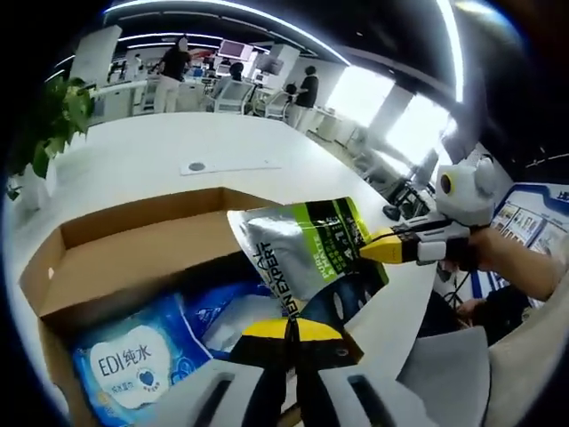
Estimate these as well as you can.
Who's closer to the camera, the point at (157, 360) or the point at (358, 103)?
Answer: The point at (157, 360)
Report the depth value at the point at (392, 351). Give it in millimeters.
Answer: ~245 mm
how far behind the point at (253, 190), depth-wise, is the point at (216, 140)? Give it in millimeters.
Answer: ~124 mm
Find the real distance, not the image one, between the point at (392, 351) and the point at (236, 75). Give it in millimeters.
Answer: ~2773 mm
